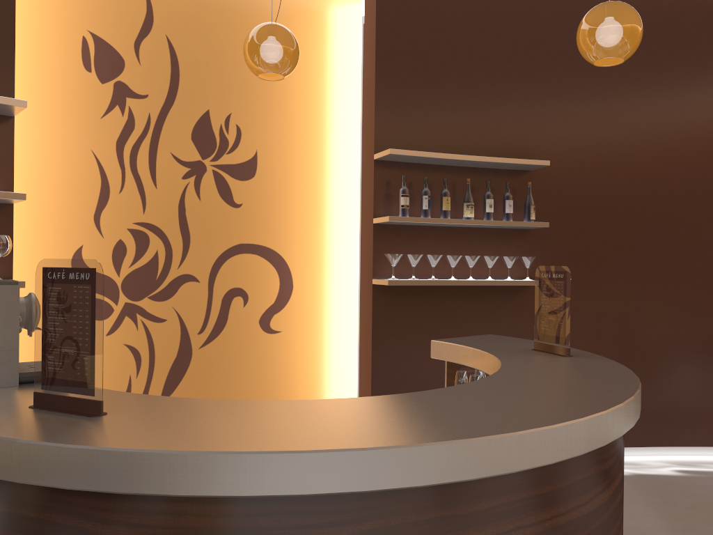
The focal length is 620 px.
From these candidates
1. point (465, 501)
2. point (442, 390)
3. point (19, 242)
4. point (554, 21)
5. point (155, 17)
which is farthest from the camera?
point (554, 21)

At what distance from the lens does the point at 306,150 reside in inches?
192

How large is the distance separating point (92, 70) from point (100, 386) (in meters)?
3.11

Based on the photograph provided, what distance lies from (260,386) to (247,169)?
64.7 inches

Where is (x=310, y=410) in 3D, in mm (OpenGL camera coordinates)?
(-129, -399, -1721)

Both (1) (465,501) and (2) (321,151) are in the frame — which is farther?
(2) (321,151)

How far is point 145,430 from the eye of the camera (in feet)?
4.90

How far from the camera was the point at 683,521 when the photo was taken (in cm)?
369

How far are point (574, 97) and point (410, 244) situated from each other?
177cm

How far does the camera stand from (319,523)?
4.61ft

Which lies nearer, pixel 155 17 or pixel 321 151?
pixel 155 17

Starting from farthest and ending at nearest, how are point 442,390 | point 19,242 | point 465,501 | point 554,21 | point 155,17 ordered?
point 554,21 > point 155,17 > point 19,242 > point 442,390 > point 465,501

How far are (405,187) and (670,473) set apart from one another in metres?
2.88

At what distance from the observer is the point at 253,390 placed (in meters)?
4.66

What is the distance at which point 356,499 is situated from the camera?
1.42 metres

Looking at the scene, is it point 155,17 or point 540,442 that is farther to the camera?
point 155,17

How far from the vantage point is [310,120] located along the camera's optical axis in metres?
4.89

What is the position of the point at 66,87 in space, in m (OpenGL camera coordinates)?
(-1.87, 1.16, -3.99)

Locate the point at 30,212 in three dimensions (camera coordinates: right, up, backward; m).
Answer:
(-2.06, 0.34, -3.89)

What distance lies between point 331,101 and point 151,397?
3593 millimetres

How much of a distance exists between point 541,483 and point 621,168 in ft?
12.5

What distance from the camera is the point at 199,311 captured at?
175 inches

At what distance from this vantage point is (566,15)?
475 centimetres
